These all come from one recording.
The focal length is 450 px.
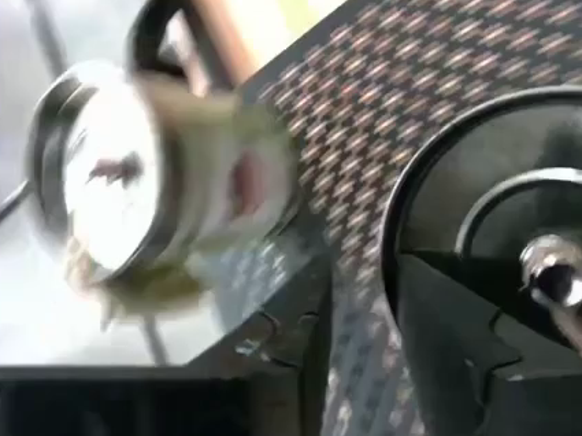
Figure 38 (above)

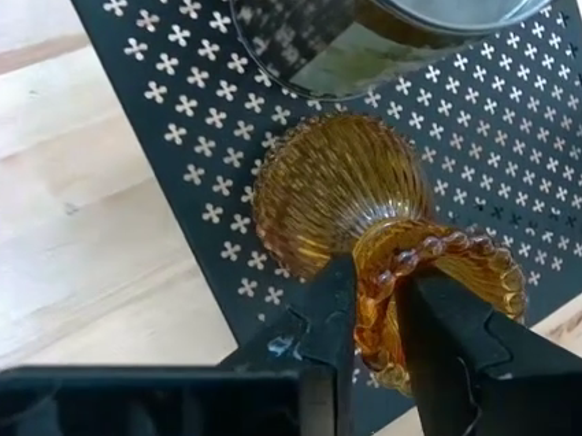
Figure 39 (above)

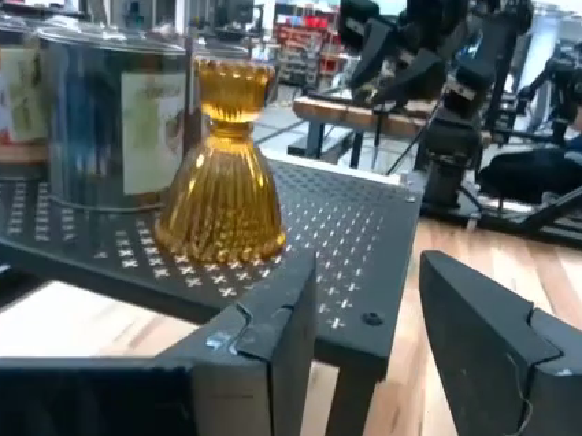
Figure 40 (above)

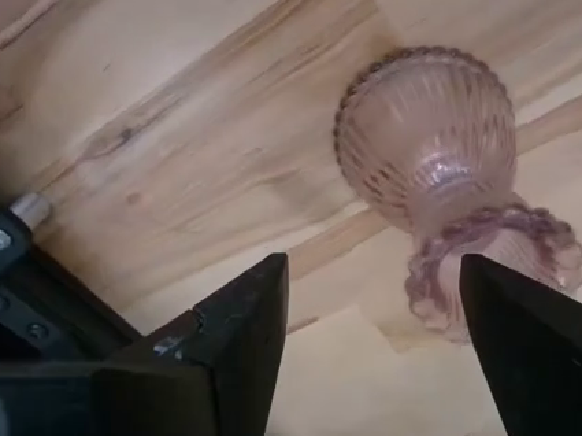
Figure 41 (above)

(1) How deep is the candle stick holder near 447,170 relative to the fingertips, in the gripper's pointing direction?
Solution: About 3.8 cm along the axis.
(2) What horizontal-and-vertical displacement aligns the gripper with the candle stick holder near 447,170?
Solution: 2.6 cm right and 1.7 cm up in the tool frame.
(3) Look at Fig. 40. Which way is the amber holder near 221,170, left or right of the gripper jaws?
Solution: Confirmed: left.
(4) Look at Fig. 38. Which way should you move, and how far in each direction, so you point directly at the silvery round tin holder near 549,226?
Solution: Just 5.0 cm right and 0.7 cm up.
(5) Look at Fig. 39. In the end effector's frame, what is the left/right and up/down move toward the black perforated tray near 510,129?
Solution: Move 7.1 cm right and 1.7 cm up.
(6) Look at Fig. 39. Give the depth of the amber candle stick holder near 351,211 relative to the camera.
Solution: Looks like 12.2 cm.
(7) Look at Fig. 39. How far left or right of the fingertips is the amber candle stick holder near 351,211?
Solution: For the amber candle stick holder near 351,211: 0.5 cm left.
